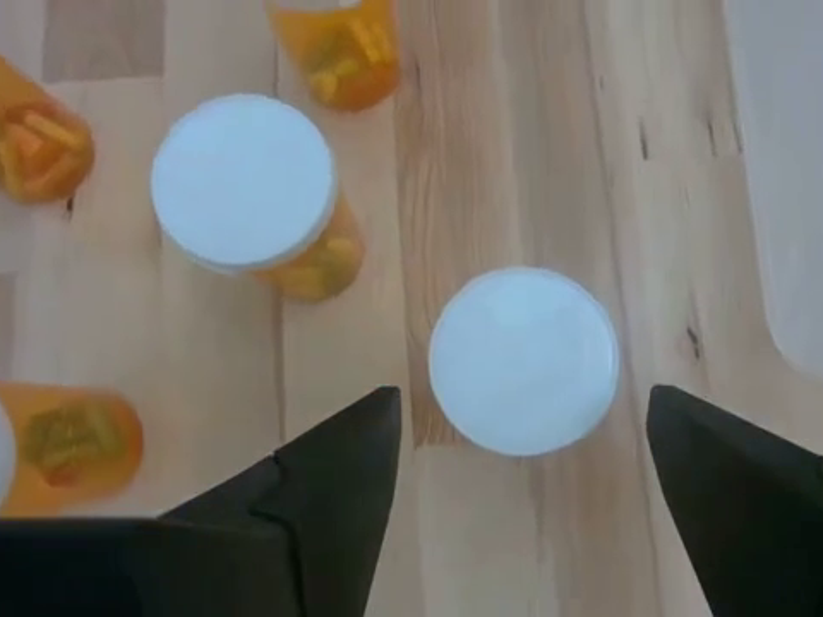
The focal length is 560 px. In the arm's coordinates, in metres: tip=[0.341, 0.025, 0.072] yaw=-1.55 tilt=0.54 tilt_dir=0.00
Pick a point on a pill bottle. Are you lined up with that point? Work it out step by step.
Pill bottle: pixel (523, 359)
Where the gripper would land: (519, 406)
Offset right in the picture ≈ 0.001 m
Offset up in the picture ≈ 0.011 m
Picture right, in the arm's axes = (cos(yaw), sin(yaw)) = (cos(-1.55), sin(-1.55)) = (0.021, -1.000)
Picture up, in the arm's axes = (-sin(yaw), cos(yaw)) = (1.000, 0.021)
Move = offset right * picture right + offset up * picture up = 0.001 * (0.021, -1.000) + 0.011 * (1.000, 0.021) = (0.011, -0.001) m
Goal = tip + move = (0.341, 0.025) + (0.011, -0.001) = (0.352, 0.024) m
Distance to move = sqrt(0.011^2 + (-0.001)^2) = 0.011 m
Lined up (within 0.02 m)? 0.011 < 0.02, so yes
